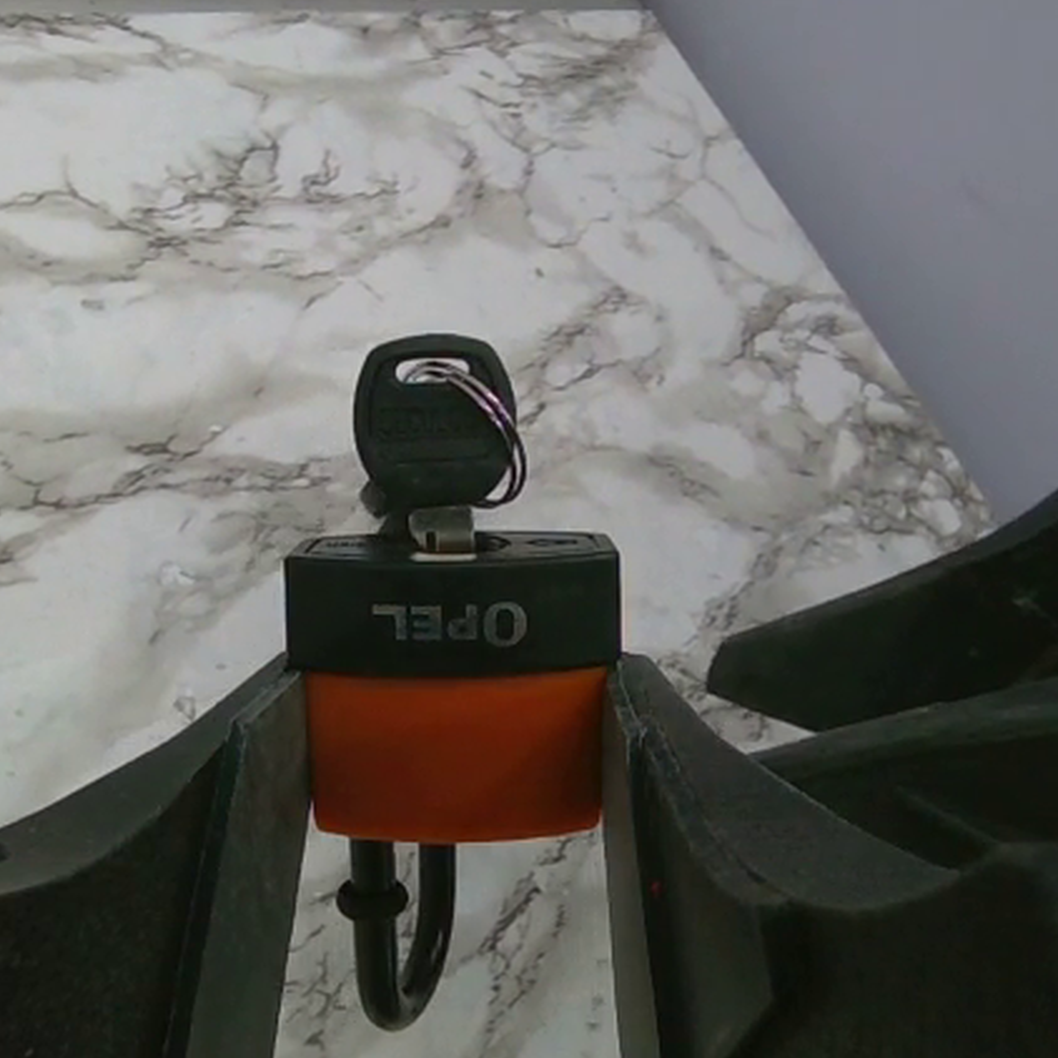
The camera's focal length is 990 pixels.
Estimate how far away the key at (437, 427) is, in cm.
13.6
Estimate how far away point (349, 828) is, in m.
0.137
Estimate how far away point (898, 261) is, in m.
0.598
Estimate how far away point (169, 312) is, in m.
0.366
